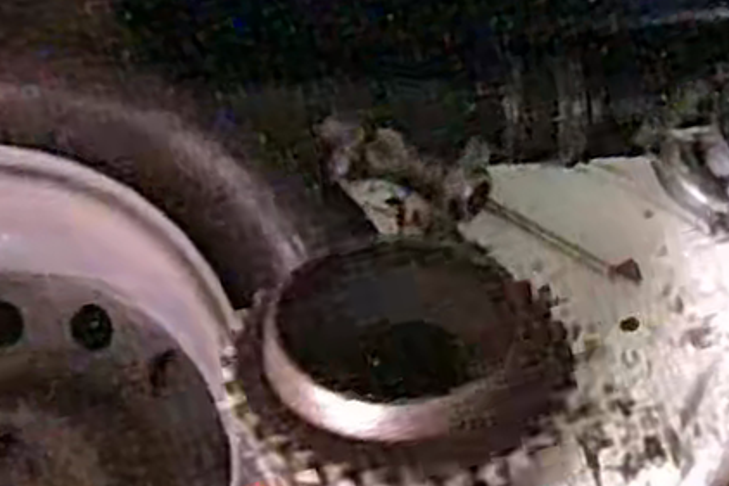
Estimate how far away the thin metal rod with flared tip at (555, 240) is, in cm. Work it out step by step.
Endpoints: (479, 201), (641, 280)
Physical size ≈ 12.1 cm
Size in pixels = √((641 − 479)² + (280 − 201)²) = 180 px
Focal length ≈ 1290 px
Depth = focal length × physical size / size in pixels = 1290 × 12.1 / 180 = 86.7 cm
